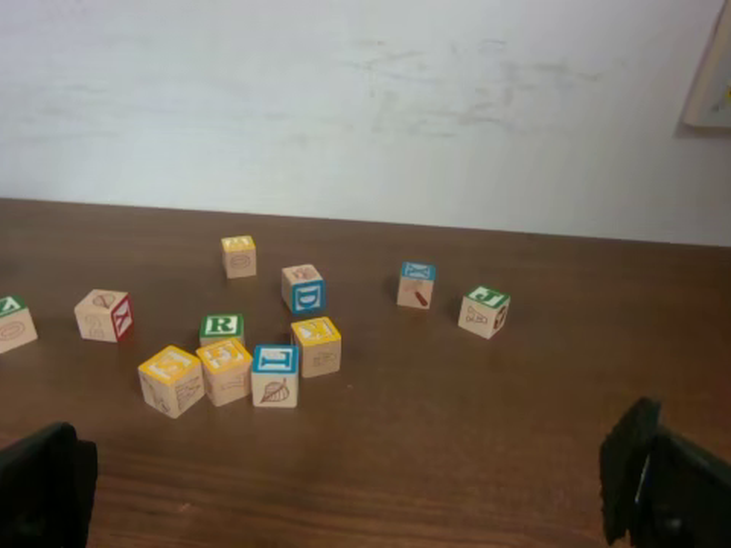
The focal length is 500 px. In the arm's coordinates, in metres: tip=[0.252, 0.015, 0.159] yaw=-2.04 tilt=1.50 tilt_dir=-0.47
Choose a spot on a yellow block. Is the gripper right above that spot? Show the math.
Yellow block: at (226, 355)
Spot straight below the gripper: below the image
Offset right in the image ≈ -0.066 m
Offset up in the image ≈ 0.205 m
Image right, in the arm's axes = (cos(yaw), sin(yaw)) = (cos(-2.04), sin(-2.04)) = (-0.452, -0.892)
Image up, in the arm's axes = (-sin(yaw), cos(yaw)) = (0.892, -0.452)
Move = offset right × image right + offset up × image up = -0.066 × (-0.452, -0.892) + 0.205 × (0.892, -0.452) = (0.213, -0.034) m
Goal = tip + move = (0.252, 0.015) + (0.213, -0.034) = (0.465, -0.019) m
Length of the move = √(0.213² + (-0.034)²) = 0.216 m
Lined up (within 0.02 m)? 0.216 ≥ 0.02, so no
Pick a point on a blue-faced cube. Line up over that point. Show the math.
Blue-faced cube: at (276, 356)
Spot straight below the gripper: below the image
Offset right in the image ≈ -0.031 m
Offset up in the image ≈ 0.205 m
Image right, in the arm's axes = (cos(yaw), sin(yaw)) = (cos(-2.04), sin(-2.04)) = (-0.452, -0.892)
Image up, in the arm's axes = (-sin(yaw), cos(yaw)) = (0.892, -0.452)
Move = offset right × image right + offset up × image up = -0.031 × (-0.452, -0.892) + 0.205 × (0.892, -0.452) = (0.197, -0.065) m
Goal = tip + move = (0.252, 0.015) + (0.197, -0.065) = (0.449, -0.050) m
Length of the move = √(0.197² + (-0.065)²) = 0.207 m
Lined up already (within 0.02 m)? 0.207 ≥ 0.02, so no
